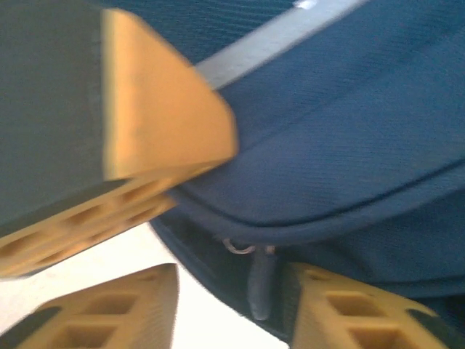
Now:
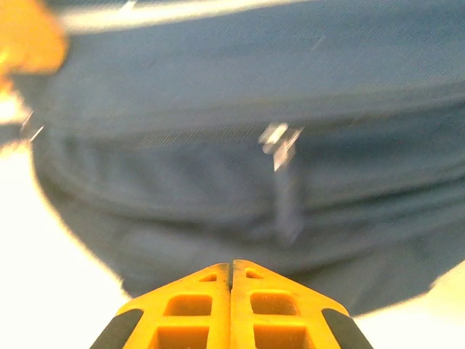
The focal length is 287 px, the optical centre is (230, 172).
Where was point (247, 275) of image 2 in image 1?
on the gripper
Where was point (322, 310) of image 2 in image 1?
on the gripper
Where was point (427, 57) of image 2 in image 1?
out of view
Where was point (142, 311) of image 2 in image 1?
on the gripper
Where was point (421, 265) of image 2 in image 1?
out of view
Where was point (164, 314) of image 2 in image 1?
on the gripper
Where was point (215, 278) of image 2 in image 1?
on the gripper
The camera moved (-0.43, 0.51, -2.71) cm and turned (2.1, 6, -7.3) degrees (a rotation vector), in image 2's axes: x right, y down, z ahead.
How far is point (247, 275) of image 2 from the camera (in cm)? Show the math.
In image 1: it moves with the camera, so can't triangulate
Depth: about 8.2 cm
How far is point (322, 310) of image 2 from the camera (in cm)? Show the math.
In image 1: it moves with the camera, so can't triangulate
Depth: about 6.3 cm
